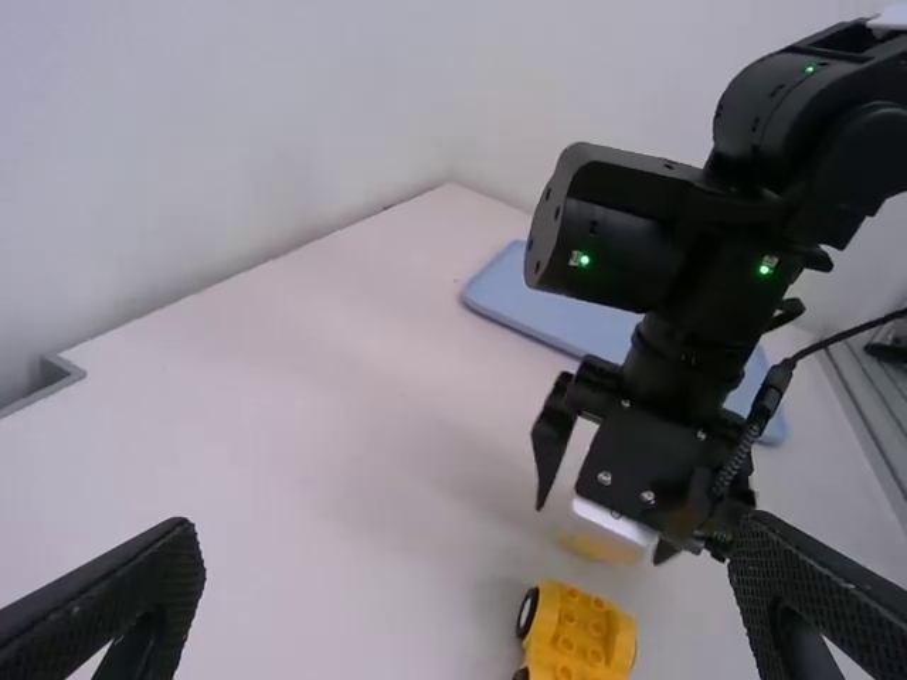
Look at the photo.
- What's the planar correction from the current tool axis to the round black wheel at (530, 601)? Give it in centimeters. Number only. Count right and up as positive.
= 3.6, -19.4
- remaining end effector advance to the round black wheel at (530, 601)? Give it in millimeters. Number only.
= 146
